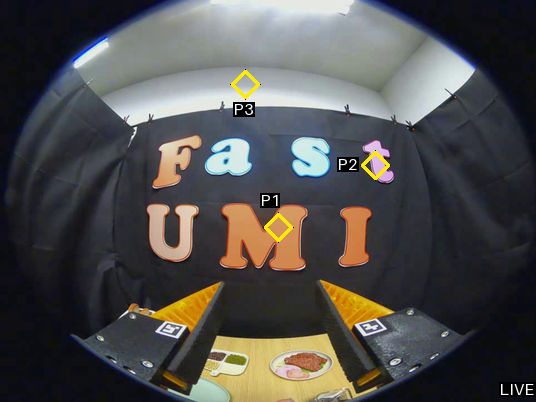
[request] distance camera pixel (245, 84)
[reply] About 44.3 in
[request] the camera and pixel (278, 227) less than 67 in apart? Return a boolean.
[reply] True
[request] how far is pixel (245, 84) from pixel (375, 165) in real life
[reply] About 44.7 in
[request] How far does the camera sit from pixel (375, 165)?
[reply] About 31.3 in
